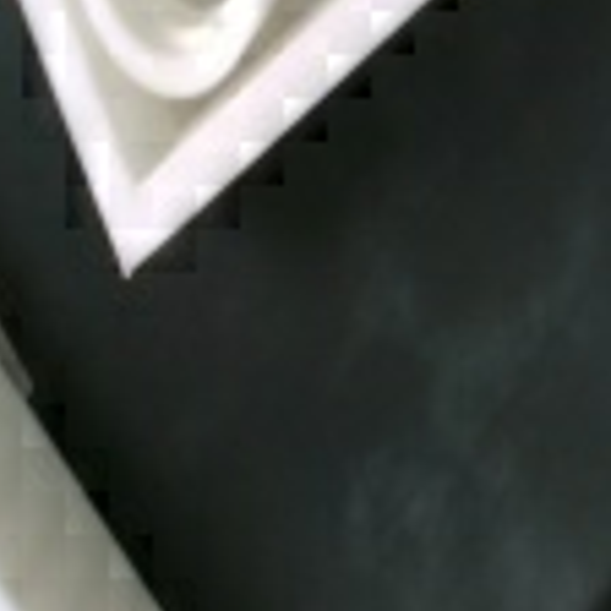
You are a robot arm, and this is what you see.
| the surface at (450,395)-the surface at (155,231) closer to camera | the surface at (155,231) |
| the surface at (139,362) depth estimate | 0.19m |
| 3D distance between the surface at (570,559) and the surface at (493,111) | 0.06m |
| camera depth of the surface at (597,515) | 0.18m |
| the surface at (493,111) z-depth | 0.17m |
